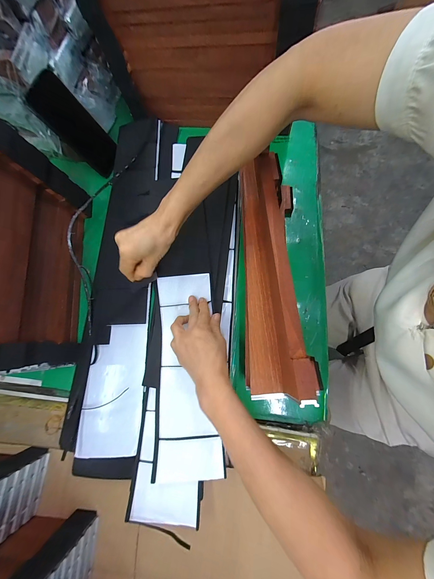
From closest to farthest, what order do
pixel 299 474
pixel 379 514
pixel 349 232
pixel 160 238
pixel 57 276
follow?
1. pixel 299 474
2. pixel 160 238
3. pixel 57 276
4. pixel 379 514
5. pixel 349 232

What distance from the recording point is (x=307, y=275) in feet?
1.237

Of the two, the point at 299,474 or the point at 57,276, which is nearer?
the point at 299,474

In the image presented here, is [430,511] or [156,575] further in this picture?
[430,511]

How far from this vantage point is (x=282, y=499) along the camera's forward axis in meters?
0.191

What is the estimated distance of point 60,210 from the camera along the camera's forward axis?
0.411 meters

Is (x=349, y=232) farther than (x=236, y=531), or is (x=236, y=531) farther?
(x=349, y=232)

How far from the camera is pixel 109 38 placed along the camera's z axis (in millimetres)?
353

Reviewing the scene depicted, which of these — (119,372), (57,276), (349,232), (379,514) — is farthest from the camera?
(349,232)

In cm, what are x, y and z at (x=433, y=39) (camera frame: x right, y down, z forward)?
(13.3, -15.3, 13.2)

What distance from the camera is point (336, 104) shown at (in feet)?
0.598

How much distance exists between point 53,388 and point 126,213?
0.351m

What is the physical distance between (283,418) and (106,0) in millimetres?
671

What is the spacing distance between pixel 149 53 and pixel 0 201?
350 mm

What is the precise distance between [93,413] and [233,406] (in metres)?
0.234

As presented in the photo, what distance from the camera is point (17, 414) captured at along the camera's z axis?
0.370 m

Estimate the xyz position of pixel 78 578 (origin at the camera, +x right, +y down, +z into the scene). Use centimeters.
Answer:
(-17.9, 37.4, 27.9)

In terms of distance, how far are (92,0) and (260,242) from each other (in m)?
0.430

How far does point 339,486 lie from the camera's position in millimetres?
820

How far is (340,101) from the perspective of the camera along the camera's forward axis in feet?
0.588

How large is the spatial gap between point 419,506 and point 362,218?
1207 mm

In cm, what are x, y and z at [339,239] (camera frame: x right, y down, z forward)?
(62.0, -25.3, 108.8)

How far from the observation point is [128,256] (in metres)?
0.283
